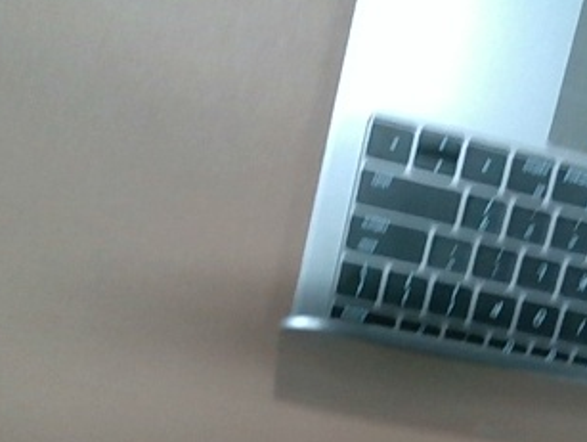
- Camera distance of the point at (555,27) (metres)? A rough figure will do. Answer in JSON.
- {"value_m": 0.28}
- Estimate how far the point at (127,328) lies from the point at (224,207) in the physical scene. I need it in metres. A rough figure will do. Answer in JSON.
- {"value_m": 0.06}
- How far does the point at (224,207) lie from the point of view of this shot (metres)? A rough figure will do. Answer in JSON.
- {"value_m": 0.30}
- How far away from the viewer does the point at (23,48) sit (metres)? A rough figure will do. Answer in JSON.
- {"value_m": 0.30}
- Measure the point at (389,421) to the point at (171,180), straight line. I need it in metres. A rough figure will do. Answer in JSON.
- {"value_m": 0.13}
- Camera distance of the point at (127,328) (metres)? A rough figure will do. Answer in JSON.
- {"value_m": 0.31}
